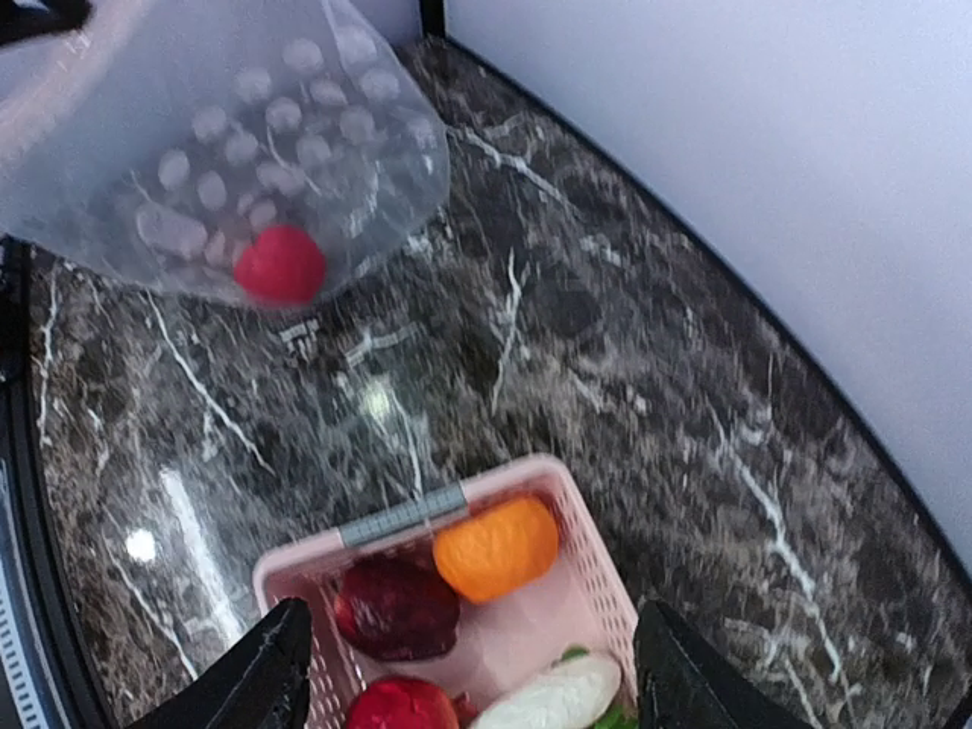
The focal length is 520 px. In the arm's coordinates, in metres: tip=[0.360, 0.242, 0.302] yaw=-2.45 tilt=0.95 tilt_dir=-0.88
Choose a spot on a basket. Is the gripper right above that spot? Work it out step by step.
Basket: at (579, 606)
Going straight down, the gripper lands at: (476, 629)
Offset right in the image ≈ 0.075 m
Offset up in the image ≈ 0.014 m
Image right, in the arm's axes = (cos(yaw), sin(yaw)) = (cos(-2.45), sin(-2.45)) = (-0.770, -0.638)
Image up, in the arm's axes = (-sin(yaw), cos(yaw)) = (0.638, -0.770)
Move = offset right × image right + offset up × image up = 0.075 × (-0.770, -0.638) + 0.014 × (0.638, -0.770) = (-0.049, -0.059) m
New position = tip + move = (0.360, 0.242) + (-0.049, -0.059) = (0.311, 0.183) m
Distance to move = √((-0.049)² + (-0.059)²) = 0.077 m
Lined up (within 0.02 m)? 0.077 ≥ 0.02, so no
